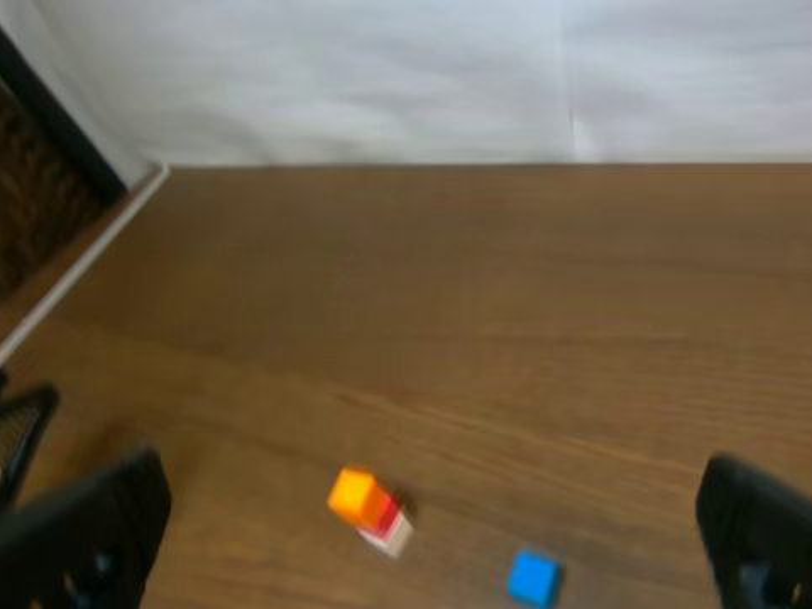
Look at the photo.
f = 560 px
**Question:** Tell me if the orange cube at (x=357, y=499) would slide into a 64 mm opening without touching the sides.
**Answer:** yep

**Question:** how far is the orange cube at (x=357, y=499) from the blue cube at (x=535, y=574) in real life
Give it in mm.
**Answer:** 126 mm

